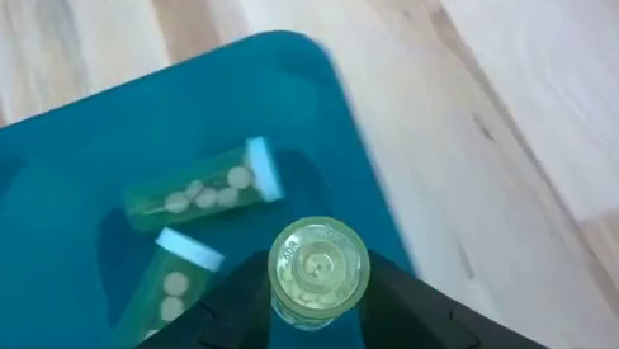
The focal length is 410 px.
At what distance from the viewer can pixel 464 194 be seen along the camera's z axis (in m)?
0.174

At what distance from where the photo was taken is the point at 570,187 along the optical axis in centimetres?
17.2

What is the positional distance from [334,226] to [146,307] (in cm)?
9.9

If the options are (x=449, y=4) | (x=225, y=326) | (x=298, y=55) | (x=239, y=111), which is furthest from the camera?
(x=449, y=4)

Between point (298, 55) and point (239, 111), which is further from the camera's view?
point (239, 111)

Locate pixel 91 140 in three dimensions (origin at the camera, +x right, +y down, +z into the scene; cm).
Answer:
(-7.4, -1.2, 13.6)

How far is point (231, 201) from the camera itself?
0.164 metres

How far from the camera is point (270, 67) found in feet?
0.437

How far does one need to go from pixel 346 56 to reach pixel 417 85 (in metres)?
0.036

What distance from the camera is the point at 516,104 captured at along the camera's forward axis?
0.185m

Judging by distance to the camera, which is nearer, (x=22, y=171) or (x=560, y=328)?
(x=22, y=171)

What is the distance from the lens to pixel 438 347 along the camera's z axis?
63mm

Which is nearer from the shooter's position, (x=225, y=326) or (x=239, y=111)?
(x=225, y=326)

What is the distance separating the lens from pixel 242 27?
0.210 metres

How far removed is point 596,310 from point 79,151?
196 millimetres

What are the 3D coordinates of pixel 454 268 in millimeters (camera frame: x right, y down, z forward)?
(57, 37, 165)

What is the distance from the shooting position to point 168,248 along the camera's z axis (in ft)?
0.492

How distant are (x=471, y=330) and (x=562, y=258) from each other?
0.399 feet

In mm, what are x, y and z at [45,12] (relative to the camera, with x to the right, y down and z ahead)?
(-149, -92, 223)

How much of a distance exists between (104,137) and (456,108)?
14.4cm

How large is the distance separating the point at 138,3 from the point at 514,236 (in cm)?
21.5

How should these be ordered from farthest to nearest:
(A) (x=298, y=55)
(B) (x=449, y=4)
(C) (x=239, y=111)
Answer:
(B) (x=449, y=4) > (C) (x=239, y=111) > (A) (x=298, y=55)

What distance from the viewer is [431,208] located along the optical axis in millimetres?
173
